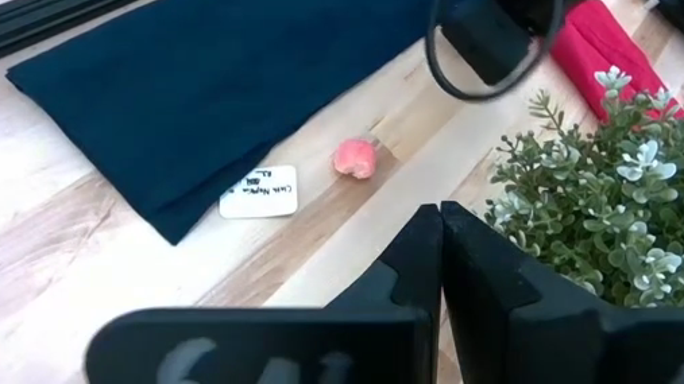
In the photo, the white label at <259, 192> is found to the left of the gripper.
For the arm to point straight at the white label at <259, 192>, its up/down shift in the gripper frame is 3 in down.
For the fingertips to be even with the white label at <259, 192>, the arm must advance 7 in.
